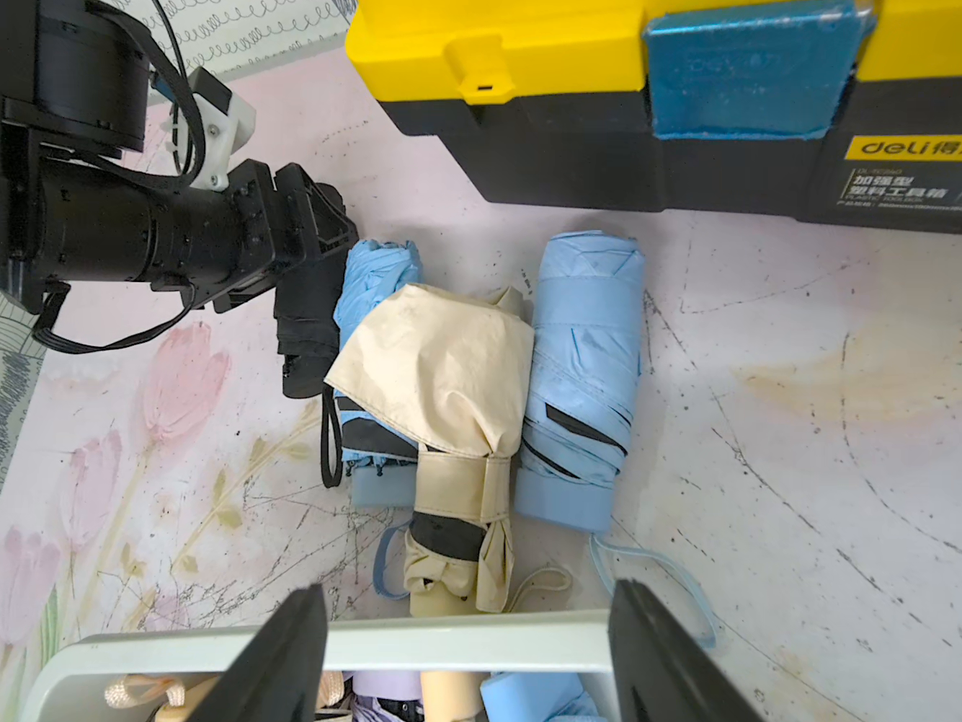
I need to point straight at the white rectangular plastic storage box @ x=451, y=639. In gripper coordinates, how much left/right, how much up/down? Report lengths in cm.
The gripper should go 0.4 centimeters left and 5.9 centimeters down.
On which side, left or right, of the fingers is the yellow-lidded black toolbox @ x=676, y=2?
For the yellow-lidded black toolbox @ x=676, y=2, it's right.
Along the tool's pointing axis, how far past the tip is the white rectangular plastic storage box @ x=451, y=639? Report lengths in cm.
3.3 centimeters in the pointing direction.
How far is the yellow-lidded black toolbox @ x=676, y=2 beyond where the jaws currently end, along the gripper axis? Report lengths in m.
0.136 meters from the fingertips.
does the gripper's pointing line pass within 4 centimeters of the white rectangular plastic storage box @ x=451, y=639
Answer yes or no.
No
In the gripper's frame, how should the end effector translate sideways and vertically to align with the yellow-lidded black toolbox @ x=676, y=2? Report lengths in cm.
The sideways and vertical offset from the gripper's axis to the yellow-lidded black toolbox @ x=676, y=2 is 7.3 centimeters right and 10.9 centimeters up.
